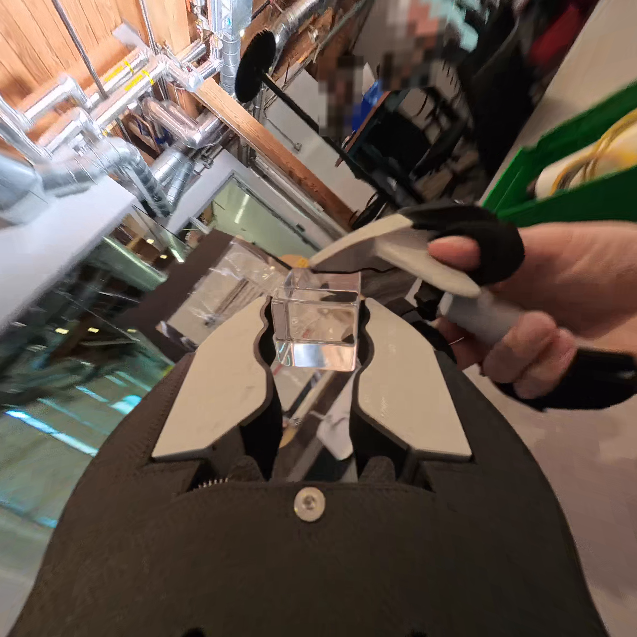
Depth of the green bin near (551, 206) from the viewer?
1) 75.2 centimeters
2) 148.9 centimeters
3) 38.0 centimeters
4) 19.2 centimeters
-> 3)
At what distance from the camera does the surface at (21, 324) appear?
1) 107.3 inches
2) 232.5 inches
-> 1)
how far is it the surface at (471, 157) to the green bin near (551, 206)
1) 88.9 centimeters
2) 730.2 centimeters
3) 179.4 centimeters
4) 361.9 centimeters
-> 4)
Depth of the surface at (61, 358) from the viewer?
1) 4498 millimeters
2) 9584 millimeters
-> 1)
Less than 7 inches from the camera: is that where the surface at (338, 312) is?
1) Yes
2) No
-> 1)
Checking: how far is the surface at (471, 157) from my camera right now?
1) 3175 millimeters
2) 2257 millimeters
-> 1)
